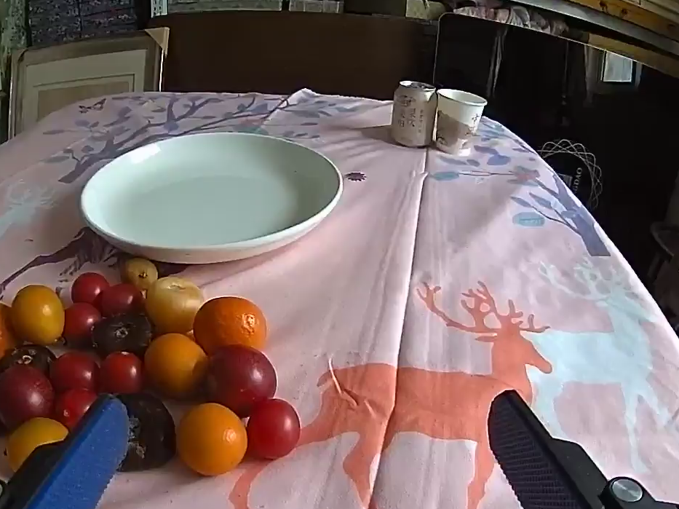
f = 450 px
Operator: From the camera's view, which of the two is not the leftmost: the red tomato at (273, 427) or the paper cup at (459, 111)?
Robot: The paper cup
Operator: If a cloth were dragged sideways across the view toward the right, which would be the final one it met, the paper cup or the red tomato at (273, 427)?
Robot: The paper cup
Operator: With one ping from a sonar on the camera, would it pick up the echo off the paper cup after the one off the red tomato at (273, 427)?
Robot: Yes
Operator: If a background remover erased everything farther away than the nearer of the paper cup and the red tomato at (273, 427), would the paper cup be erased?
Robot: Yes
